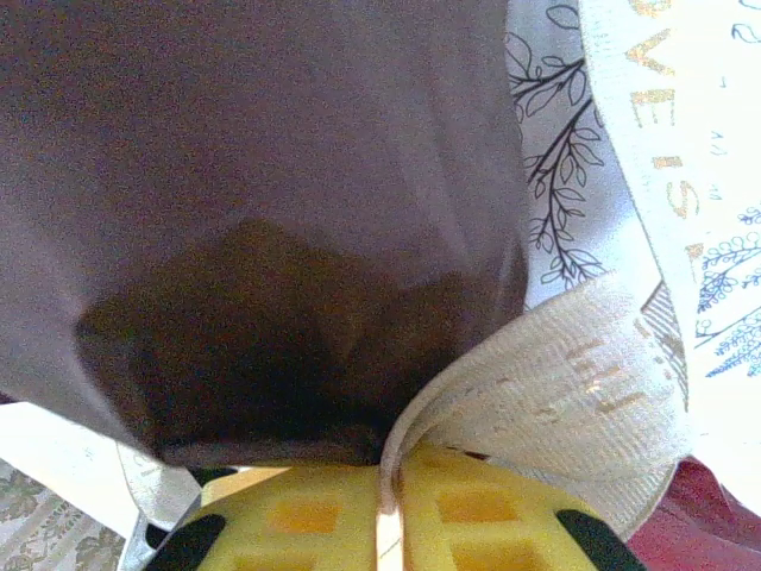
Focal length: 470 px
Operator: A card covers exactly one half of the image, right or left. Which half must it be if the part of the paper located at (262, 177) is showing?
Robot: Right
Operator: If this photo were rotated 180 degrees, would the paper located at (262, 177) end up left of centre?
Robot: No
